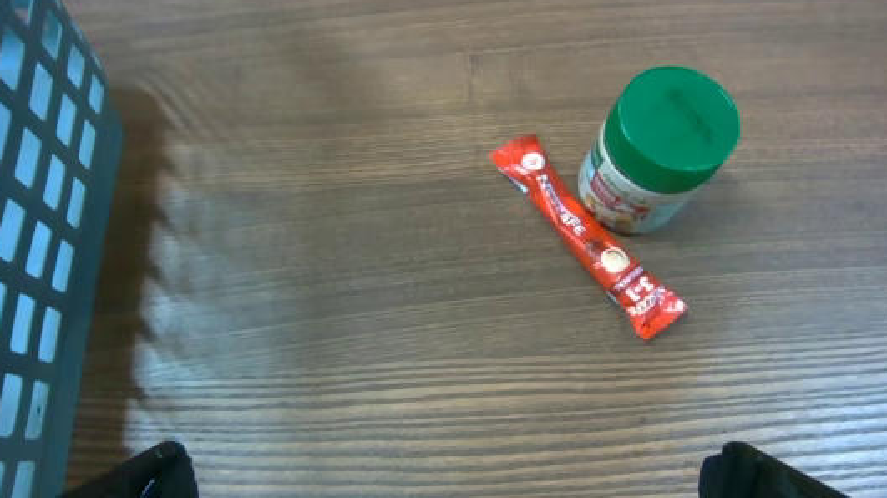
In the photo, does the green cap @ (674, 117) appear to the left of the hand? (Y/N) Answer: N
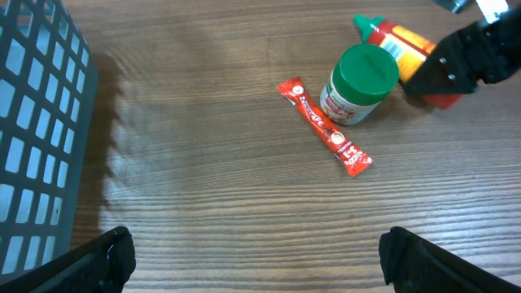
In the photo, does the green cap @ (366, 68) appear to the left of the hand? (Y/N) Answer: N
